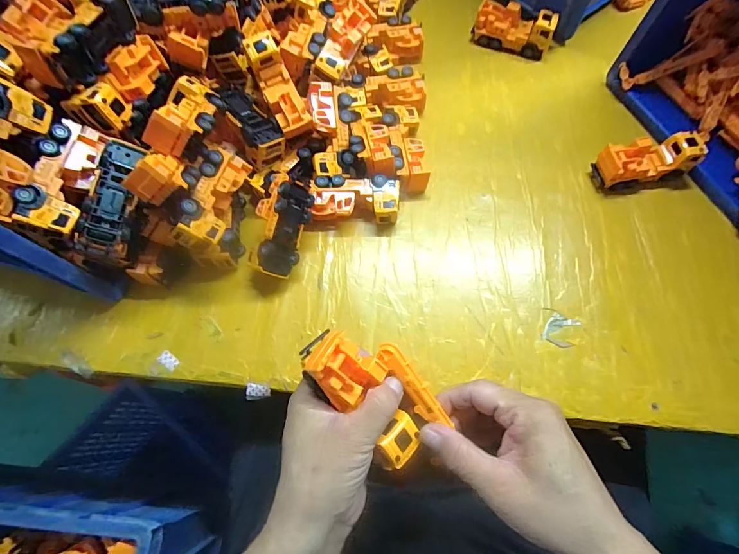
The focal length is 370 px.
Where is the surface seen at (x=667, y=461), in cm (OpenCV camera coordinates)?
(78.2, 48.3, 98.2)

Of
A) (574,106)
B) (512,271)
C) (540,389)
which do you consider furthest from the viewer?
(574,106)

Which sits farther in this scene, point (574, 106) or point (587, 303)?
point (574, 106)

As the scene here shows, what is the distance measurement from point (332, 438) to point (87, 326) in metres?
0.312

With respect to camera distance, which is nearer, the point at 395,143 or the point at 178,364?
the point at 178,364

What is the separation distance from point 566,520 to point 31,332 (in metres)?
0.506

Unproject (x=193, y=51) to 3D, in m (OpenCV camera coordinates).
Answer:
(-0.183, -0.235, 0.389)

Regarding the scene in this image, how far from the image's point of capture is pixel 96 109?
330 millimetres

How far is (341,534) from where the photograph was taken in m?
0.252

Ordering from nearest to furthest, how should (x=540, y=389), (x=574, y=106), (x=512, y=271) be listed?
1. (x=540, y=389)
2. (x=512, y=271)
3. (x=574, y=106)

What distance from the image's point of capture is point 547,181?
446 mm

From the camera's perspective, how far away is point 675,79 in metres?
0.460

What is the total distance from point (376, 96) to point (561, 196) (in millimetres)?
254

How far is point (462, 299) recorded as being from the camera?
0.392 metres

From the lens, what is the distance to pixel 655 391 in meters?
0.356

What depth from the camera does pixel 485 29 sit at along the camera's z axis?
511 millimetres

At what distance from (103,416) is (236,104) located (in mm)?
734

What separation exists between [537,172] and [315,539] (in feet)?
1.422

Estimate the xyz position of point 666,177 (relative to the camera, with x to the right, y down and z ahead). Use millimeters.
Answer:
(346, -116, 435)

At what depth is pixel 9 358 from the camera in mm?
380

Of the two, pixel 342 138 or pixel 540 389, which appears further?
pixel 342 138

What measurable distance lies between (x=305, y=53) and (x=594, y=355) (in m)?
0.447

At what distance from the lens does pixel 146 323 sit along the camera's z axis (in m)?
0.389
